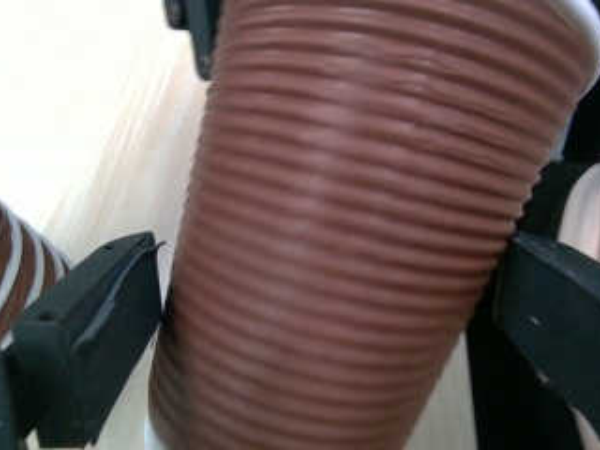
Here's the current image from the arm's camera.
The brown ribbed paper cup at x=359, y=233 and point x=126, y=366 are 0.052 m apart.
The distance between the camera and point x=229, y=405 comes out to 0.087 m.
Of point x=17, y=233 and point x=285, y=203, the more distant from the viewpoint is point x=17, y=233.
The brown ribbed paper cup at x=359, y=233 is at a depth of 0.065 m.
The z-distance from the camera to point x=419, y=199 is 0.066 m.
The z-distance from the camera to point x=280, y=177 is 0.076 m.
Point x=126, y=366 has a depth from the camera of 0.078 m.
